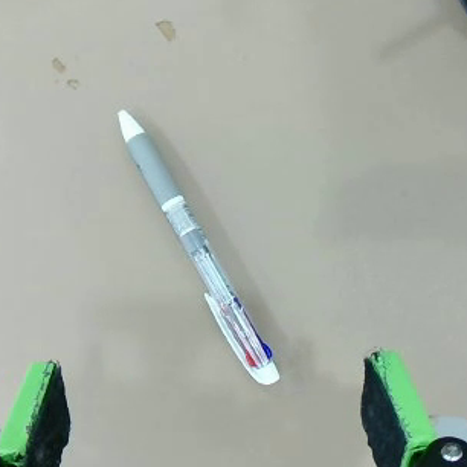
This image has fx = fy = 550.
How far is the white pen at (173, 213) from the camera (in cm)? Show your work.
Real size ~ 14.0 cm
Opposite edges: (118, 115), (270, 383)
Apparent size = sqrt((270 - 118)**2 + (383 - 115)**2) = 308 px
Distance = focal length * real size / apparent size = 550 * 14.0 / 308 = 25.0 cm
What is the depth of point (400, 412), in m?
0.113
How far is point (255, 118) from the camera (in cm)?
25.3
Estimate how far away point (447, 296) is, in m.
0.232
